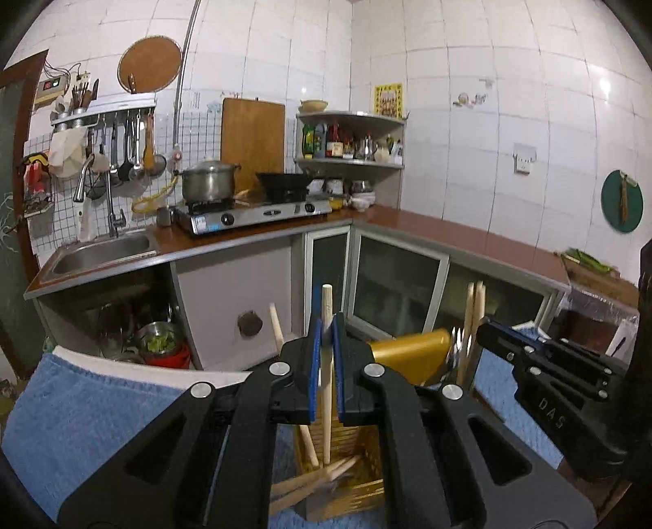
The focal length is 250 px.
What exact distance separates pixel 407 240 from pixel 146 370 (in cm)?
106.6

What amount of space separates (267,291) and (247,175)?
2.373 feet

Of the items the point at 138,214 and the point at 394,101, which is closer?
the point at 138,214

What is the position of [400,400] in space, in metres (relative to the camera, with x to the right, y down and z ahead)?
(0.022, 0.041, 0.063)

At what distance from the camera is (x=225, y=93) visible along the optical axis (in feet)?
3.723

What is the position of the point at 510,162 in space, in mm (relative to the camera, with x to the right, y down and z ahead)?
(1061, -561, 1075)

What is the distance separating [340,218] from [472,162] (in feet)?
2.920

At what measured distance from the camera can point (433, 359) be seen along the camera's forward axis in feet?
0.577

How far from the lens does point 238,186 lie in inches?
53.83

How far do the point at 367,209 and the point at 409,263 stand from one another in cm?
61.0

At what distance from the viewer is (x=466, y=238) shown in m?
1.086

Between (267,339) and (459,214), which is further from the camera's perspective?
(459,214)

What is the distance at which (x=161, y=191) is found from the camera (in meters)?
1.068

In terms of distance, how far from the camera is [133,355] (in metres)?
0.835

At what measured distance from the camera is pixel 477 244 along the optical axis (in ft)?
3.287

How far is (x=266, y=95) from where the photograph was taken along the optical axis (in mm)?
1310

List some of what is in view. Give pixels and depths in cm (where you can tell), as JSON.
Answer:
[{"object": "blue towel", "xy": [82, 411]}, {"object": "wooden chopstick", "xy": [326, 390]}, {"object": "yellow utensil holder", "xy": [407, 354], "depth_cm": 16.8}]
